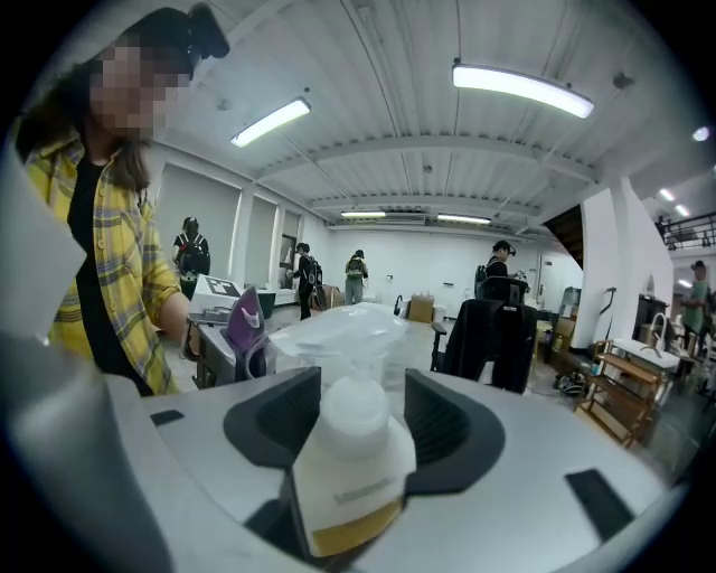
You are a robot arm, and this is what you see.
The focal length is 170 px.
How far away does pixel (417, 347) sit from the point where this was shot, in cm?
Approximately 271.0 centimeters.
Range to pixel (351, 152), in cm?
Approximately 206.6 centimeters.
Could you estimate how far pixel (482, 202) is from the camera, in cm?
Approximately 291.2 centimeters.
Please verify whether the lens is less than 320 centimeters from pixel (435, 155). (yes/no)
Yes.
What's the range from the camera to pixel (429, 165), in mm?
Approximately 2299 millimeters.
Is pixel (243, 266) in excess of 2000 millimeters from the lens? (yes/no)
Yes.
